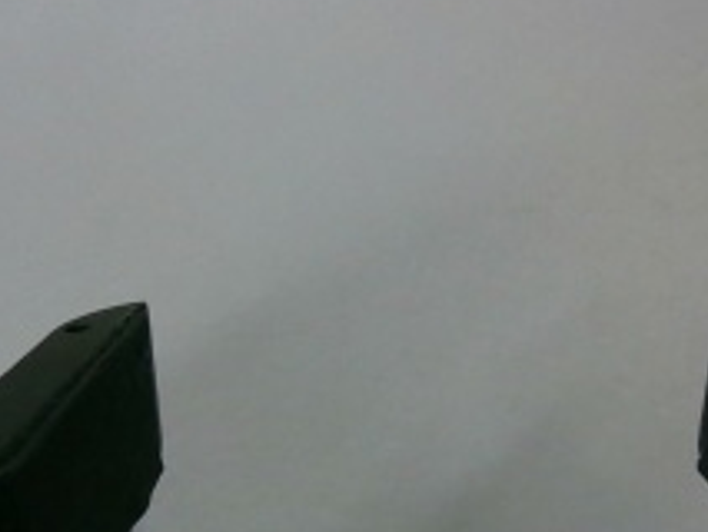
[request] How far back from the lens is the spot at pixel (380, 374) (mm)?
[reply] roughly 178 millimeters
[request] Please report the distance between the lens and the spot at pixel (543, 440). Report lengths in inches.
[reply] roughly 6.3 inches
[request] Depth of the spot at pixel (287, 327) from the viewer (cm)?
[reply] roughly 18.9 centimeters
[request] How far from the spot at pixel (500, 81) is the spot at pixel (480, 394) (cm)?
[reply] roughly 10.4 centimeters
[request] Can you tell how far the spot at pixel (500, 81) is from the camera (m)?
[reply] roughly 0.224 meters
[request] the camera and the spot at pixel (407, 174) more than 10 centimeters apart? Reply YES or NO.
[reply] YES
